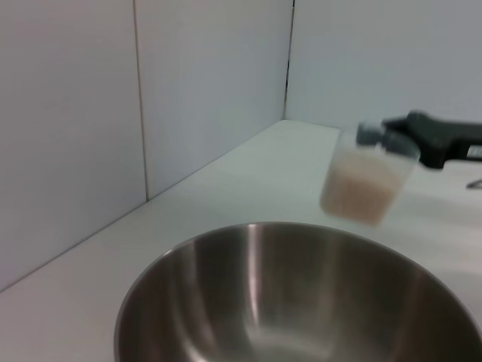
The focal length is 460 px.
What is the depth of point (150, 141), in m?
0.562
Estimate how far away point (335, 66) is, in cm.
80.0
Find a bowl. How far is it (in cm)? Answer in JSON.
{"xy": [263, 292], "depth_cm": 39.1}
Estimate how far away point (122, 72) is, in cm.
49.0
